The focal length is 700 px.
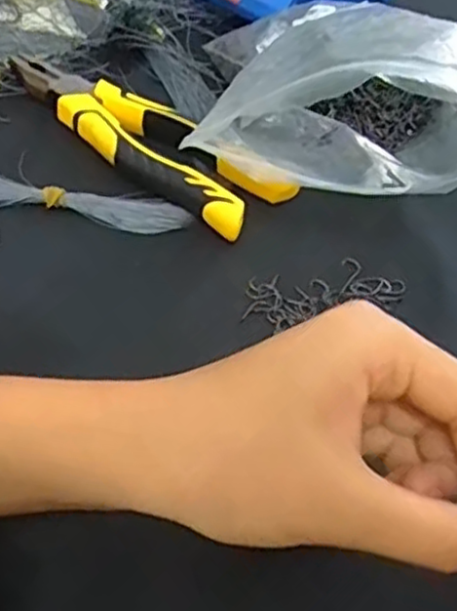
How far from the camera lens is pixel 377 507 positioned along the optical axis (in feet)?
0.616

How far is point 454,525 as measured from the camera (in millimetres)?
190

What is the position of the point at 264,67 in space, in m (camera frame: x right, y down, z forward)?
(0.017, -0.114, 0.329)

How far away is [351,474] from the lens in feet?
0.613

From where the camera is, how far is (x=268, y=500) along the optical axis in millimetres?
190

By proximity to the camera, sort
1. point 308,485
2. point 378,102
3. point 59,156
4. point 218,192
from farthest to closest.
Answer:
point 378,102 > point 59,156 > point 218,192 > point 308,485

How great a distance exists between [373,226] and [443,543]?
197 millimetres

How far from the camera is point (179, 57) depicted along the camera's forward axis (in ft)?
1.479

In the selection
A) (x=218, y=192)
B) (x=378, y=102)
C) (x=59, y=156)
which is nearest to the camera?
(x=218, y=192)

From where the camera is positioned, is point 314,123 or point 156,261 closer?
point 156,261

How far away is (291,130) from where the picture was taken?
1.281 ft

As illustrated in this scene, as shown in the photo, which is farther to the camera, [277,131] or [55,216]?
[277,131]

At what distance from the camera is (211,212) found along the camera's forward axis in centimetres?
33.1

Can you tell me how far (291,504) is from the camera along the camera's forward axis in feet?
0.621

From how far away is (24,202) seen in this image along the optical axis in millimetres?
339

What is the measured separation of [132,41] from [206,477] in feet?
1.093

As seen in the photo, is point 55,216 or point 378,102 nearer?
point 55,216

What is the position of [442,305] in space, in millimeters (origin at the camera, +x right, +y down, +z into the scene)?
(100, 0, 334)

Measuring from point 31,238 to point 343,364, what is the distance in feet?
0.621

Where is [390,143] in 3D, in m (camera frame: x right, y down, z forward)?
(0.095, -0.095, 0.412)

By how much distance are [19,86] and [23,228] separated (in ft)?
0.421

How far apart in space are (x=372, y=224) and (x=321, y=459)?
196 mm

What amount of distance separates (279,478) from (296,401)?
0.066ft
